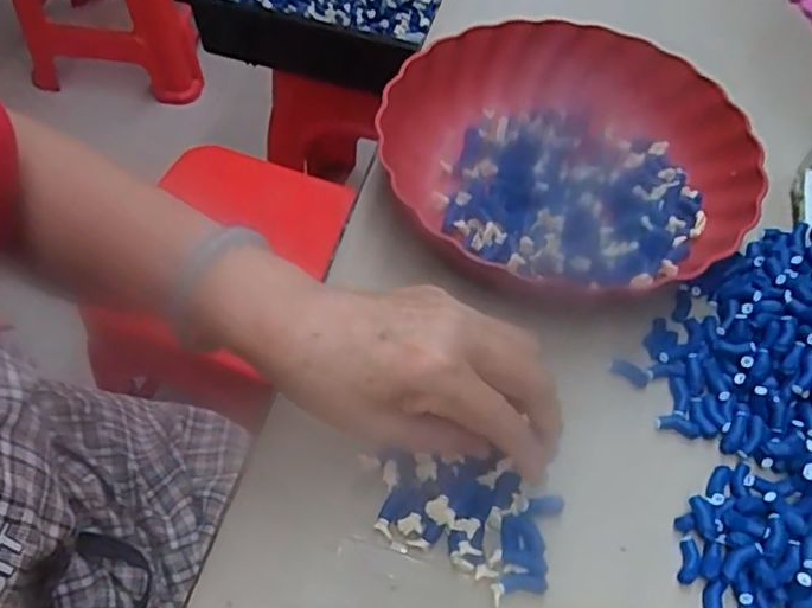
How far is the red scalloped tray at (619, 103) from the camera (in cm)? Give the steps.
Edges: (377, 158), (765, 158)
Physical size ~ 26.9 cm
Apparent size = 765 - 377 = 388 px
Focal length ~ 670 px
Depth = focal length * physical size / apparent size = 670 * 26.9 / 388 = 46.5 cm
